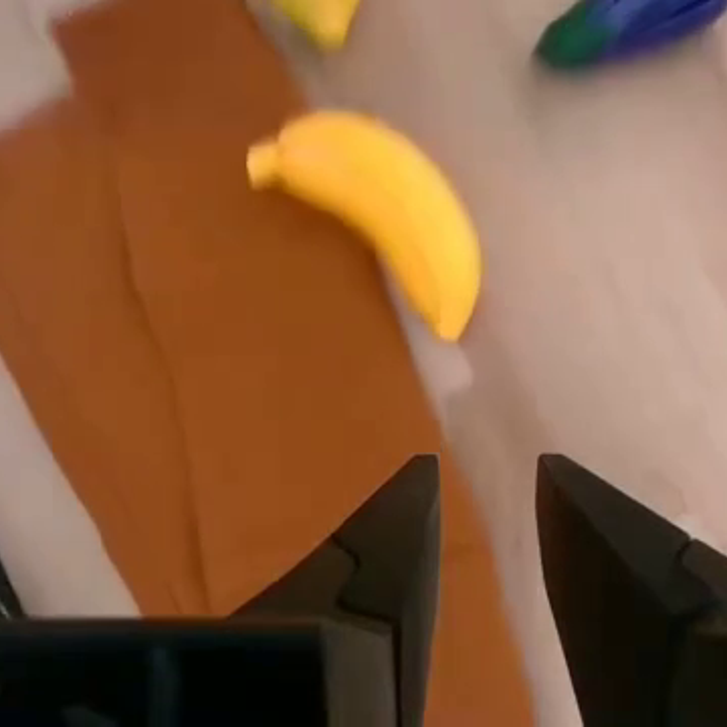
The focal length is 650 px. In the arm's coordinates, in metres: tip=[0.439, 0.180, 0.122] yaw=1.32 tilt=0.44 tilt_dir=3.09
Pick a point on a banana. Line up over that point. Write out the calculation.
Banana: at (344, 162)
Where the gripper would land: (498, 442)
Gap right in the picture ~ -0.053 m
Gap up in the picture ~ 0.097 m
Picture right, in the arm's axes = (cos(yaw), sin(yaw)) = (cos(1.32), sin(1.32)) = (0.248, 0.969)
Picture up, in the arm's axes = (-sin(yaw), cos(yaw)) = (-0.969, 0.248)
Move = gap right * picture right + gap up * picture up = -0.053 * (0.248, 0.969) + 0.097 * (-0.969, 0.248) = (-0.107, -0.027) m
Target = tip + move = (0.439, 0.180) + (-0.107, -0.027) = (0.332, 0.153) m
Distance to move = sqrt((-0.107)**2 + (-0.027)**2) = 0.110 m
Lined up before moving (within 0.02 m)? 0.110 >= 0.02, so no
